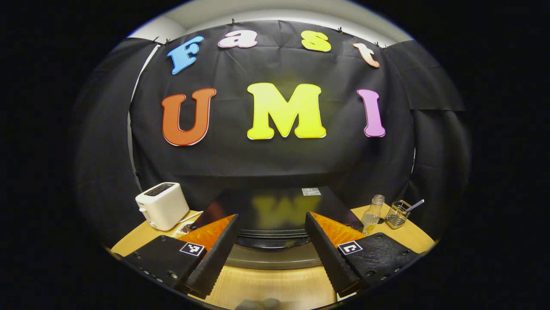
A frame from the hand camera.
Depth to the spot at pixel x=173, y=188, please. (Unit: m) 0.418 metres
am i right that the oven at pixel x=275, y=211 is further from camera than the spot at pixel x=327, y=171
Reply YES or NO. NO
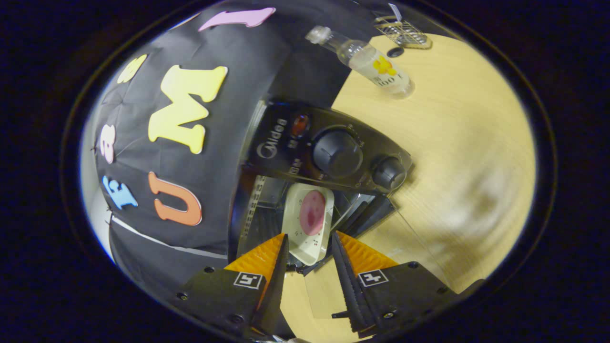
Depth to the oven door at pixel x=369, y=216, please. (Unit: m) 0.189 metres
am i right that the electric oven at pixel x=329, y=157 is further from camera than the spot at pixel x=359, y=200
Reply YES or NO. NO
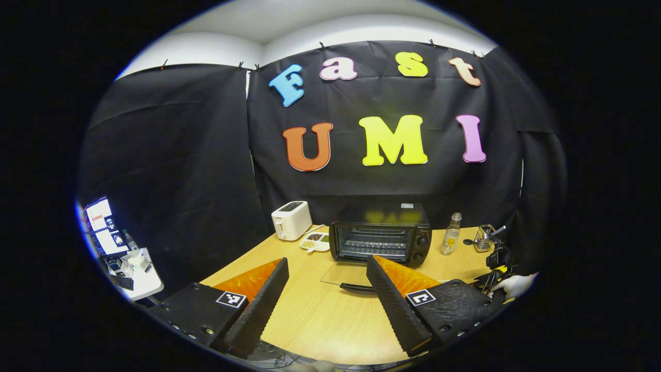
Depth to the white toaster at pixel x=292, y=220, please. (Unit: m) 0.708 metres
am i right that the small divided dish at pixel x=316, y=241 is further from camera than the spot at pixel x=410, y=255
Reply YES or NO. YES
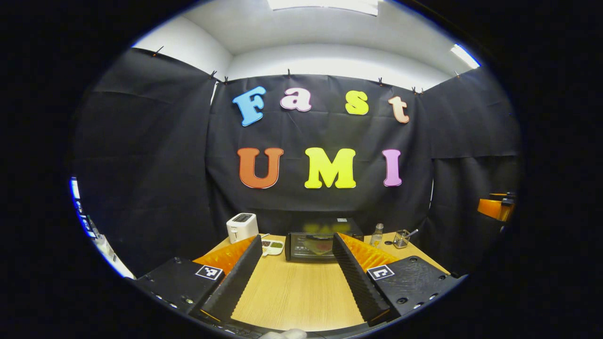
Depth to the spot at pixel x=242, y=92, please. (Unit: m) 0.943 metres
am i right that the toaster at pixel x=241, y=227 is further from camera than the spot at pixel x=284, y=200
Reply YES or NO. NO
